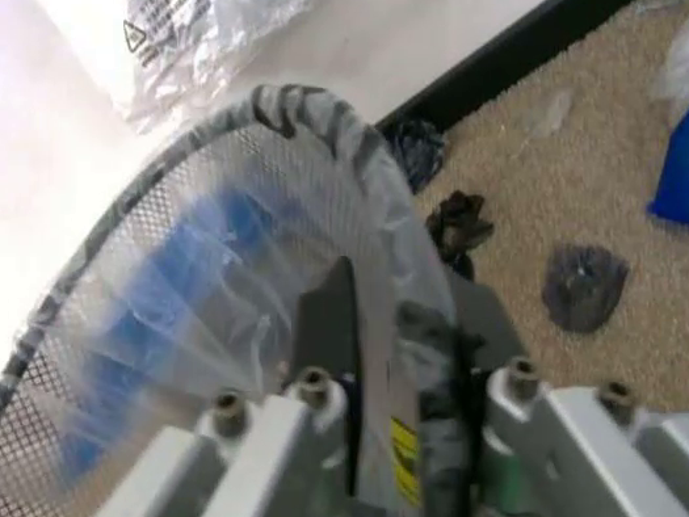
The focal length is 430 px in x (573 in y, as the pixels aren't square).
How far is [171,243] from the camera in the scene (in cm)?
19.1

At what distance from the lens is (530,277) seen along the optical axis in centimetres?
37.1

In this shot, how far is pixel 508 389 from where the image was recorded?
0.082 meters

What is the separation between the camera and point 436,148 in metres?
0.473

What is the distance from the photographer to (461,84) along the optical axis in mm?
465

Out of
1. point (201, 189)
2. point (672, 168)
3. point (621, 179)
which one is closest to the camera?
point (201, 189)

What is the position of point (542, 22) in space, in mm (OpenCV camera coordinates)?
(200, -178, 435)

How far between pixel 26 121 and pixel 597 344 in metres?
0.555

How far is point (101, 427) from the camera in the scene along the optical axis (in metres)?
0.192

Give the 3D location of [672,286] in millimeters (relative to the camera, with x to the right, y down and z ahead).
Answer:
(241, 16, 310)

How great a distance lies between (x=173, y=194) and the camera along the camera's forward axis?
0.182 meters

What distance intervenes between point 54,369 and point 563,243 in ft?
1.217

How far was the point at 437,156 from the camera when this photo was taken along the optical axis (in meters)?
0.473

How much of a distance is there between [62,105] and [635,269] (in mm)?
536

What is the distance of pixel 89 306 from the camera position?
0.192m

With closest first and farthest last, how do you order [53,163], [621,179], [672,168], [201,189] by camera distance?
1. [201,189]
2. [672,168]
3. [621,179]
4. [53,163]

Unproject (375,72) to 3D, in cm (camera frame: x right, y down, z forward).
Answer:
(3.3, -14.6, 45.2)

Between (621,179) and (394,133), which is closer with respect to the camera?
(621,179)

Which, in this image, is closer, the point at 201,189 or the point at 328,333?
the point at 328,333

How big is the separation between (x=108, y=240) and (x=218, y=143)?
69 mm

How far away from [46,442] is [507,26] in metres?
0.459

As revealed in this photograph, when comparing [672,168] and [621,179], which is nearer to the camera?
[672,168]

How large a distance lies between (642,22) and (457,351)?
0.454m
